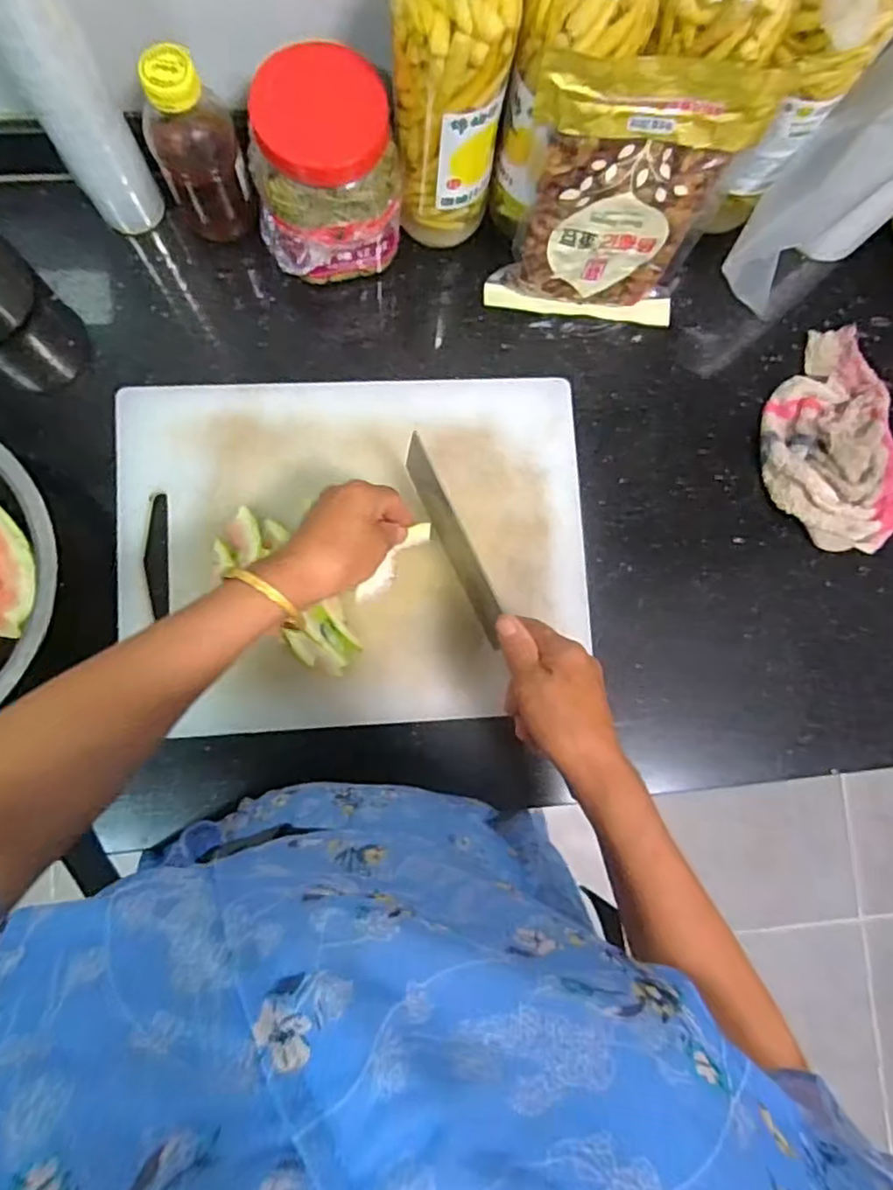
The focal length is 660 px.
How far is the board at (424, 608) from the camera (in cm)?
55.6
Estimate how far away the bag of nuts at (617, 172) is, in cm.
52.9
